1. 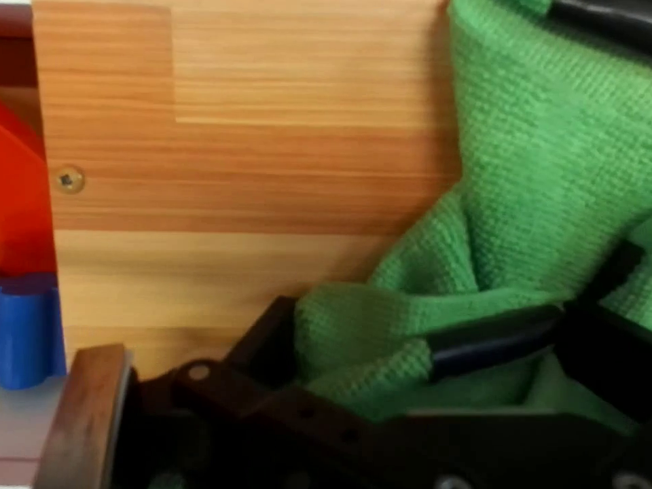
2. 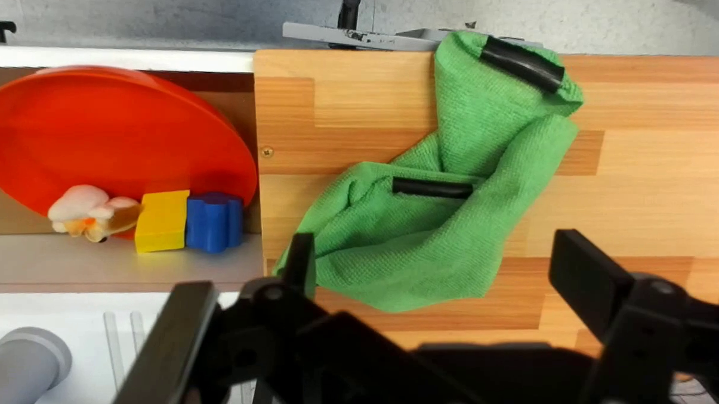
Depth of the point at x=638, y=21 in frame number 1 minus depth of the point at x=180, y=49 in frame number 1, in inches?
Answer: -0.8
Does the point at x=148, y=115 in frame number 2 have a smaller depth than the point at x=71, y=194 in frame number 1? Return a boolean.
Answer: False
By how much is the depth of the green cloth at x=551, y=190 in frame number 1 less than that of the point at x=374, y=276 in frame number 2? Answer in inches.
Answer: 5.1
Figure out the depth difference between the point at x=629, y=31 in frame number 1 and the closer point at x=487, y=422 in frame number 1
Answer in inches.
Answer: 1.3
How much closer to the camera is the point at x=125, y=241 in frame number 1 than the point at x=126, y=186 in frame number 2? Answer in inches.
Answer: 8.4
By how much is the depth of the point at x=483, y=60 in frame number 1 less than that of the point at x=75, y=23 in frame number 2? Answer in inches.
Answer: 28.0
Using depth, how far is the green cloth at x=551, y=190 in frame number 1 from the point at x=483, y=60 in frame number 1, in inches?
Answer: 1.5
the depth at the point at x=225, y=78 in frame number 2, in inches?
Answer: 12.7
